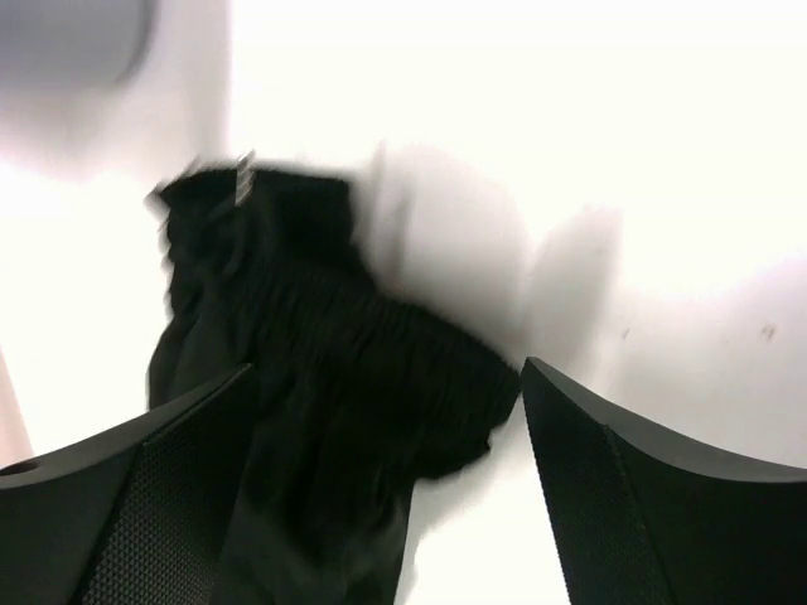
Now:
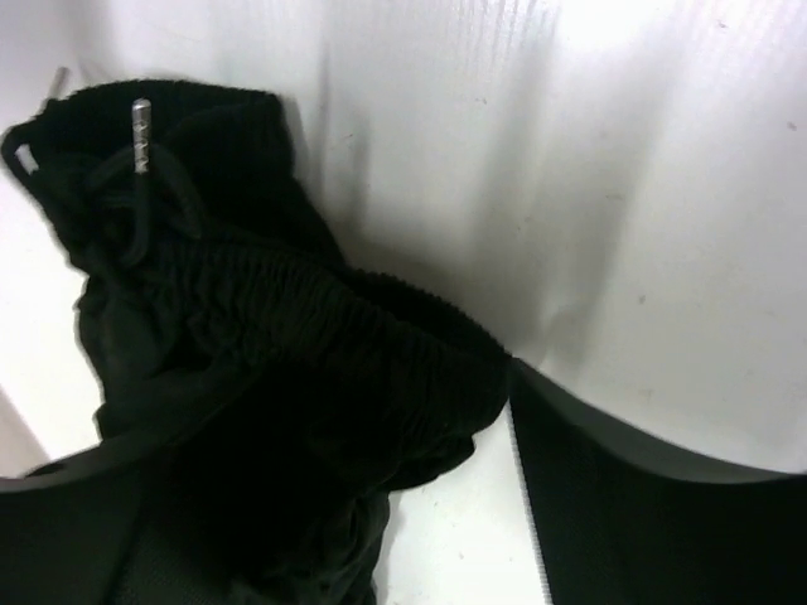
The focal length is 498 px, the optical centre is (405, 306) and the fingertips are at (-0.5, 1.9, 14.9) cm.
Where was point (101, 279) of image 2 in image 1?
[199, 296]
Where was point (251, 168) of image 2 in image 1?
[322, 228]
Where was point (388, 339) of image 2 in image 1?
[410, 336]
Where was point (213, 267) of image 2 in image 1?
[284, 284]
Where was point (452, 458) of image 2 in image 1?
[471, 454]
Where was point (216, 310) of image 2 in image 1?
[278, 324]
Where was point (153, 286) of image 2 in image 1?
[237, 303]
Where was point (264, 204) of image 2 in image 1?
[328, 254]
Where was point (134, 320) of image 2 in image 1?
[215, 335]
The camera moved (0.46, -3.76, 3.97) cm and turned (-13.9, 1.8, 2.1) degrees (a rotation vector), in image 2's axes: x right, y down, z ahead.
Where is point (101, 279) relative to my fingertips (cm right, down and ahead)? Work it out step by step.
Match in image 1: (199, 296)
Lens distortion: small
With the camera's turn undone = (199, 296) rotated by (13.9, -1.8, -2.1) degrees = (171, 179)
Disparity in y = 179 - 279 = -100 px
Pixels from centre = 179 - 306 = -127 px
Depth = (focal length · move down - pixels from centre · move ahead) / disparity = (498 · (-3.76) - (-127) · 3.97) / (-100) = (-1872.48 - (-504.19)) / (-100) = -1368.29 / (-100) = 13.7 cm
Right of the camera = (x - centre x) · depth / focal length = (101 - 405) · 13.7 / 498 = -8.4 cm
Down from the camera = (y - centre y) · depth / focal length = (279 - 306) · 13.7 / 498 = -0.7 cm
From the fingertips = (right, down, depth) - fingertips = (-8.4, -0.7, 13.7) - (-0.5, 1.9, 14.9) = (-7.9, -2.6, -1.2) cm
Would the fingertips close on that exact spot? no
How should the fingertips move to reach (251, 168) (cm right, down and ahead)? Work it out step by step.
Match in image 1: (322, 228)
Lens distortion: small
With the camera's turn undone = (322, 228) rotated by (13.9, -1.8, -2.1) degrees = (294, 100)
Disparity in y = 100 - 168 = -68 px
Pixels from centre = 100 - 306 = -206 px
Depth = (focal length · move down - pixels from centre · move ahead) / disparity = (498 · (-3.76) - (-206) · 3.97) / (-68) = (-1872.48 - (-817.82)) / (-68) = -1054.66 / (-68) = 15.5 cm
Right of the camera = (x - centre x) · depth / focal length = (251 - 405) · 15.5 / 498 = -4.8 cm
Down from the camera = (y - centre y) · depth / focal length = (168 - 306) · 15.5 / 498 = -4.3 cm
From the fingertips = (right, down, depth) - fingertips = (-4.8, -4.3, 15.5) - (-0.5, 1.9, 14.9) = (-4.3, -6.2, 0.6) cm
Would the fingertips close on that exact spot? no
